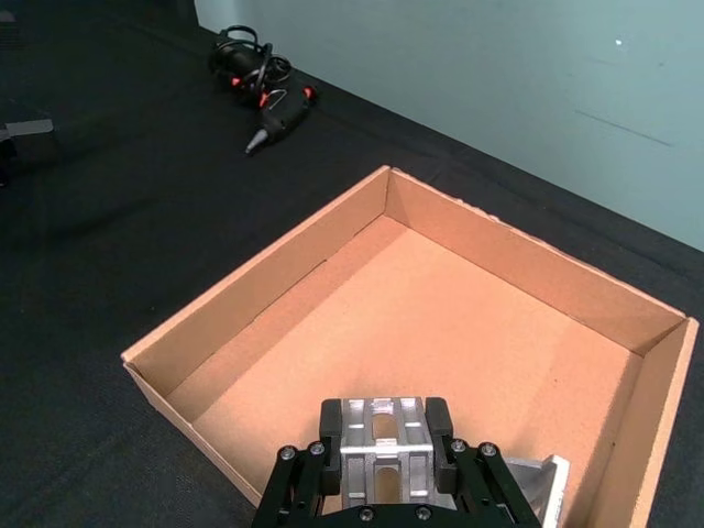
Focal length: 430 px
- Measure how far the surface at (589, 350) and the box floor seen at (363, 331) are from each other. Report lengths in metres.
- approx. 0.132 metres
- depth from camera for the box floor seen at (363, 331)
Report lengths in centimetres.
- approx. 24.8 centimetres
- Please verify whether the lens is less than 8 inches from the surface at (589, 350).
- no
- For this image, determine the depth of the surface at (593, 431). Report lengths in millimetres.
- approx. 217 millimetres
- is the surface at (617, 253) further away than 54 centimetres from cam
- no
